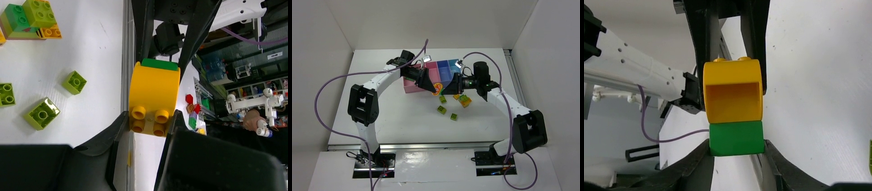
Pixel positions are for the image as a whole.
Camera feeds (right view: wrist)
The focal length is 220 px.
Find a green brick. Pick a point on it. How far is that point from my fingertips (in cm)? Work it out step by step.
Where the fingertips would meet: at (737, 143), depth ≈ 14.9 cm
Green brick: at (736, 137), depth ≈ 12.8 cm
Ahead = object depth − fingertip depth = 12.8 − 14.9 = -2.1 cm
Right of the fingertips ≈ 0.0 cm
Down from the fingertips ≈ -0.6 cm
Distance = √(ahead² + right² + down²) = √((-2.1)² + 0.0² + (-0.6)²) = 2.2 cm
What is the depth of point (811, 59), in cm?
39.4
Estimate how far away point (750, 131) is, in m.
0.13
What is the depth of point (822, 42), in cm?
38.0
